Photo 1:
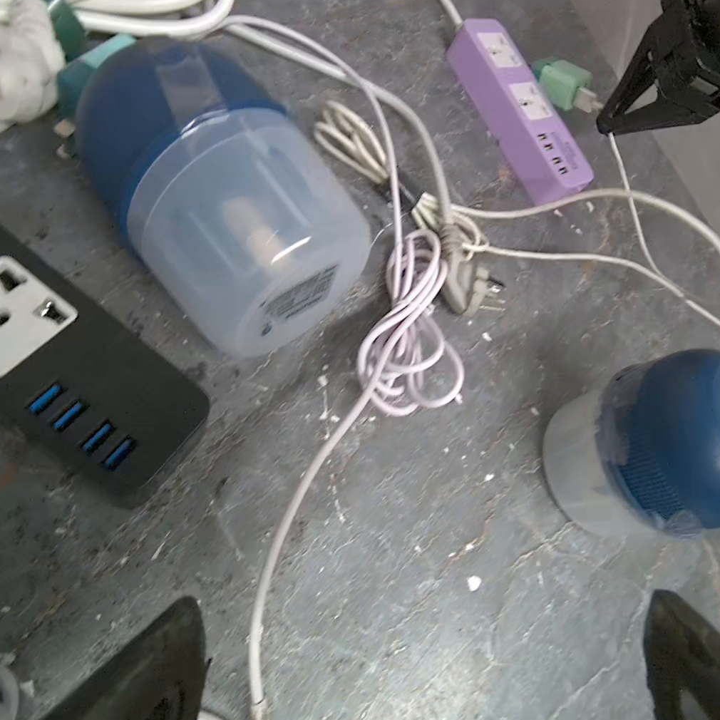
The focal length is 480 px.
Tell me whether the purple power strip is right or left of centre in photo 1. right
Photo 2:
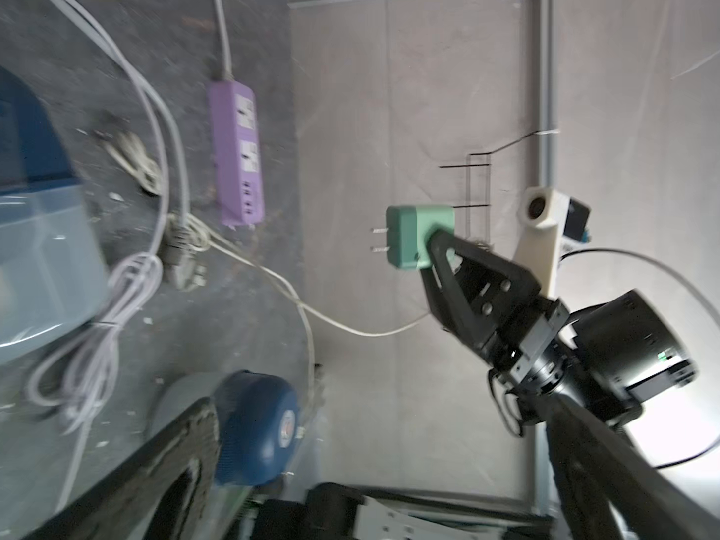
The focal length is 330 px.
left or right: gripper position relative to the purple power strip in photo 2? right
